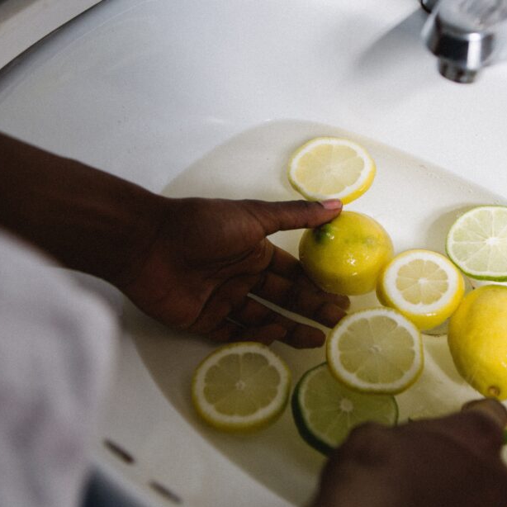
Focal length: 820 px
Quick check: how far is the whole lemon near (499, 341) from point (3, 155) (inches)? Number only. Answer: 11.8
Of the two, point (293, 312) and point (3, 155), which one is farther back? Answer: point (293, 312)
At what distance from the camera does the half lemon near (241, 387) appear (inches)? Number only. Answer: 19.6
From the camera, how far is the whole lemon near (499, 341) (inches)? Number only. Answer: 19.4
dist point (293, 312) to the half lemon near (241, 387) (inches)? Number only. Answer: 3.4
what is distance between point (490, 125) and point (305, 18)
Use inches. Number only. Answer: 5.8
